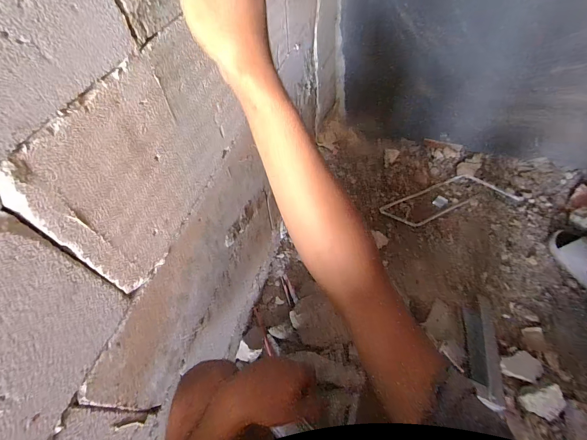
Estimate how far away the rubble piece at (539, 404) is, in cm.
71.0
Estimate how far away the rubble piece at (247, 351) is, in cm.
76.8
